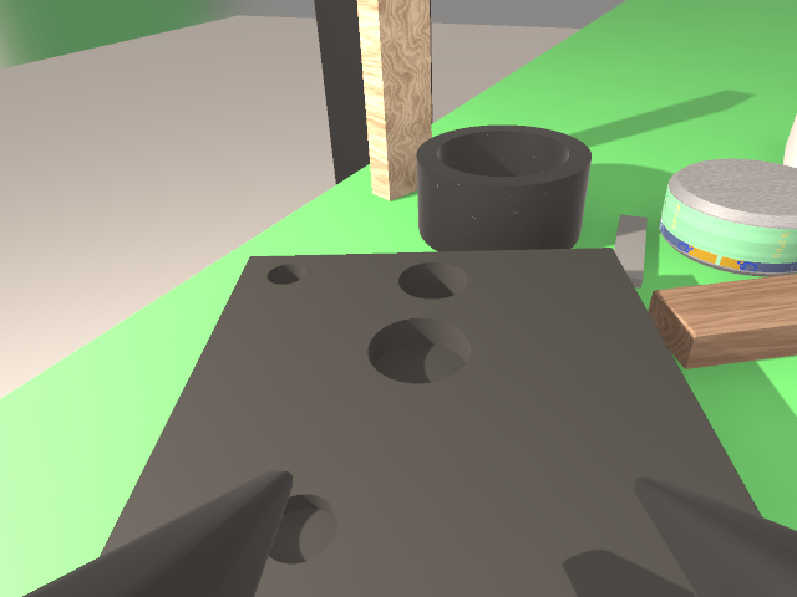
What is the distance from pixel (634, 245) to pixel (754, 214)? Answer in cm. approx. 5.9cm
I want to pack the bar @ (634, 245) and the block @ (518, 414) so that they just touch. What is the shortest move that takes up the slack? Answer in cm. approx. 1.1cm
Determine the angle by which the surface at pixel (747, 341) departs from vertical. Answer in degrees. approx. 0°
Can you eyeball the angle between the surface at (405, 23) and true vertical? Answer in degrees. approx. 0°
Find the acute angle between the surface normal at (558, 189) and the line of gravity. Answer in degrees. approx. 90°
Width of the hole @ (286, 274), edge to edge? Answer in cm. approx. 1.8cm
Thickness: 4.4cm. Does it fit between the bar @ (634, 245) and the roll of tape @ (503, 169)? no
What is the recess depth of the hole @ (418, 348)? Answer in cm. approx. 1.4cm
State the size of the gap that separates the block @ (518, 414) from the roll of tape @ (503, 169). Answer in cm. approx. 2.9cm
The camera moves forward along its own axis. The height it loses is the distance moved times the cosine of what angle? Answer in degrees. approx. 56°
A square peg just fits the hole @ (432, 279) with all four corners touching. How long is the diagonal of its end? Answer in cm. approx. 3.1cm
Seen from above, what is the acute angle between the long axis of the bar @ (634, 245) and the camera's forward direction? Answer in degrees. approx. 23°
